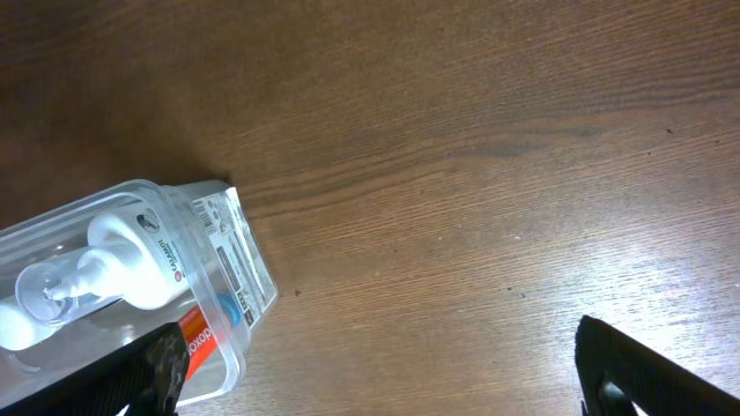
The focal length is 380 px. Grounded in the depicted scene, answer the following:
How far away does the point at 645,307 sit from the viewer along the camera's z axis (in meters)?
0.27

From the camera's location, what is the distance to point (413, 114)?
0.27m

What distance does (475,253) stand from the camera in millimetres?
280

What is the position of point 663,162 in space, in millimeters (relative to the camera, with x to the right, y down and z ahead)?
(200, -30, 251)

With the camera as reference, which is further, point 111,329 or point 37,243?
point 111,329

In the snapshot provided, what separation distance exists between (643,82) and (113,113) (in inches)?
15.17

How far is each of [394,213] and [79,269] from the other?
0.19 meters

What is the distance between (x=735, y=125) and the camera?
0.791 feet

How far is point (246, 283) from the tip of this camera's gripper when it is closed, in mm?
182

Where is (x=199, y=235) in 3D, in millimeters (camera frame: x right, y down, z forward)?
(-99, 17, 221)

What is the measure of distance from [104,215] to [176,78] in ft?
0.43

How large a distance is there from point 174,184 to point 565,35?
0.31 m

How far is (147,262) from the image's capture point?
0.666 ft

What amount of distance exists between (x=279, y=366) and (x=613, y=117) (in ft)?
1.05

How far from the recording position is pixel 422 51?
25.7 centimetres

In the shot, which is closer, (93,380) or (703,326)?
(93,380)

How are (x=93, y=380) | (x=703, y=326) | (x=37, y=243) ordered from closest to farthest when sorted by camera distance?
1. (x=93, y=380)
2. (x=37, y=243)
3. (x=703, y=326)

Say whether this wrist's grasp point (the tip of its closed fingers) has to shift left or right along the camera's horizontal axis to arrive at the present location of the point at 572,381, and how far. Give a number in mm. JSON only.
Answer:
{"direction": "right", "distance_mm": 49}

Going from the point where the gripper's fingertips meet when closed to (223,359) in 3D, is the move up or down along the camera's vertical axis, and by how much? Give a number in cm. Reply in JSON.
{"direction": "down", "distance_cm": 5.5}

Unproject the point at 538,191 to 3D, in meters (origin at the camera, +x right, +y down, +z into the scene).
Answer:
(0.122, -0.011, 0.265)

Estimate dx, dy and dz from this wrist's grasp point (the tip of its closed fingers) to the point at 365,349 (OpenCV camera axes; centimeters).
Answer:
(0.0, 8.3, 21.3)

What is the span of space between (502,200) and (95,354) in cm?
38.4

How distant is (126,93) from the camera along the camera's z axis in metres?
0.29

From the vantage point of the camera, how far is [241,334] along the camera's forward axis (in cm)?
22.9

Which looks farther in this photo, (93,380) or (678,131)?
(678,131)

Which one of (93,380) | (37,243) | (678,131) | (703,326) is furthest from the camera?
(703,326)

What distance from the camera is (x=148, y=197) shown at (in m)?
0.19
